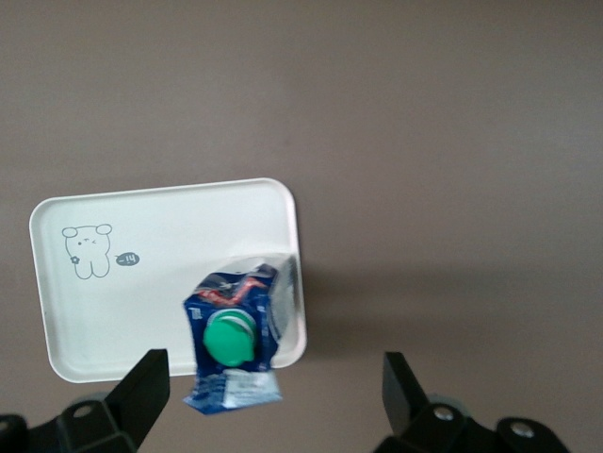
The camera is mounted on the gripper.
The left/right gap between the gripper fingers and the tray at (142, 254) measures 7 inches to the left.
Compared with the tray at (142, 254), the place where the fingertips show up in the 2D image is lower.
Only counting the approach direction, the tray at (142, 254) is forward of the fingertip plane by 10 inches.
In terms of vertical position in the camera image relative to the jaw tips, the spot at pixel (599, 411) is further down.
